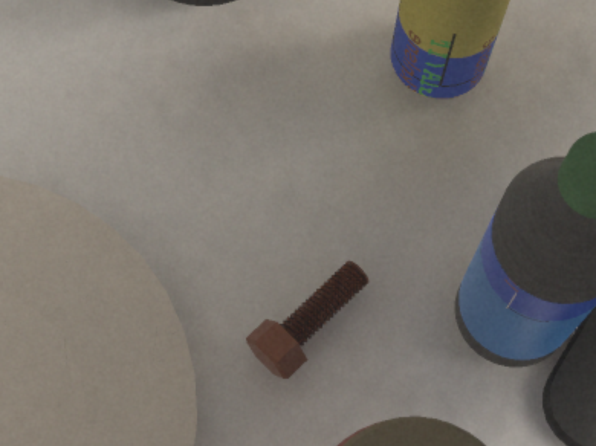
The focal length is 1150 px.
Of the spot at pixel (153, 397) and the bottle at (552, 251), the one sitting further away is the spot at pixel (153, 397).
The depth at the bolt at (304, 323) is 552 mm.
In this image, the depth of the spot at pixel (555, 139) is roughly 613 mm.
